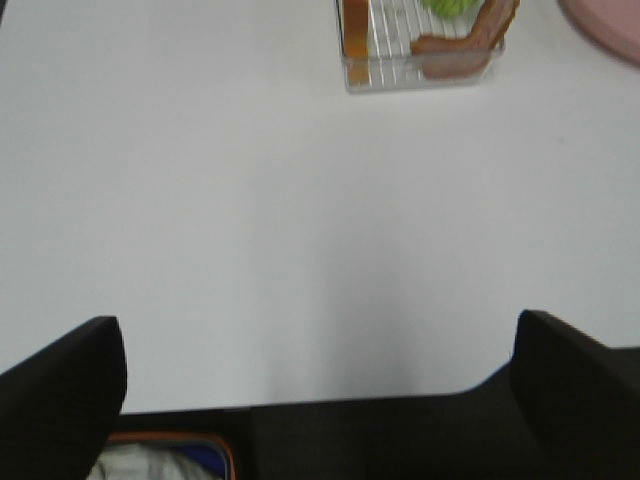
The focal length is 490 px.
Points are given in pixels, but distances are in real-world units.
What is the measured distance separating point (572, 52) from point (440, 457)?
368 mm

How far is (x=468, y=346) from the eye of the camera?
13.70 inches

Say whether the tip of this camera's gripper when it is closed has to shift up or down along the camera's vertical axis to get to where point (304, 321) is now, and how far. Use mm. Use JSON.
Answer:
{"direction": "down", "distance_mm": 43}

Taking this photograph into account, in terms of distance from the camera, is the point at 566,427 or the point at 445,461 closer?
the point at 566,427

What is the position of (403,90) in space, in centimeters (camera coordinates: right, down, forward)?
(7.6, -11.4, 44.2)

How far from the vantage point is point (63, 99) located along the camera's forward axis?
0.44 meters

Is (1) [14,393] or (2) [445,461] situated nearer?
(1) [14,393]

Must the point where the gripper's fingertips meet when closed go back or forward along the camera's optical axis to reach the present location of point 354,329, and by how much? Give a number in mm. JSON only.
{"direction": "forward", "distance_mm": 233}

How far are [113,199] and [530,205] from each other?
332mm

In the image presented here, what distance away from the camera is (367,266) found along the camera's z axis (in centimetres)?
37.2

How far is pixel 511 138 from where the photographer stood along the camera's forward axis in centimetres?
41.7

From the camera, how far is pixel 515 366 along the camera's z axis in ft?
0.40

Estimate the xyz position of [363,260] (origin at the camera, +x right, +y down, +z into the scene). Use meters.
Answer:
(0.034, 0.032, 0.374)

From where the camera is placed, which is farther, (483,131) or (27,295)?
(483,131)

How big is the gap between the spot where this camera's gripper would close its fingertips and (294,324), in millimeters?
240

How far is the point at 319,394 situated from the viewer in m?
0.34

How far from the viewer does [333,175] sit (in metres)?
0.41

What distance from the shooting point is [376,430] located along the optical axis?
0.33 m

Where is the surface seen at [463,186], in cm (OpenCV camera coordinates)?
(11.7, -2.6, 39.9)

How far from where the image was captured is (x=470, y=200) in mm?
394

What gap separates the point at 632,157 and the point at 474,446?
26.4 centimetres

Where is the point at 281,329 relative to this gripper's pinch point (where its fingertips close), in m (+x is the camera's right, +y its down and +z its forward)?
(-0.026, 0.048, 0.234)

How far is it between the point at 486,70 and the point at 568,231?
15.2cm

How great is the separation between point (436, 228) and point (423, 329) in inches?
3.13

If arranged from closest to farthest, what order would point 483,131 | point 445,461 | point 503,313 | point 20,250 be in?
point 445,461, point 503,313, point 20,250, point 483,131

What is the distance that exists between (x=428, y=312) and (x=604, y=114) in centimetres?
23.8

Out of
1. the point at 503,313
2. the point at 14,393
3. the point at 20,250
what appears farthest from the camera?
the point at 20,250
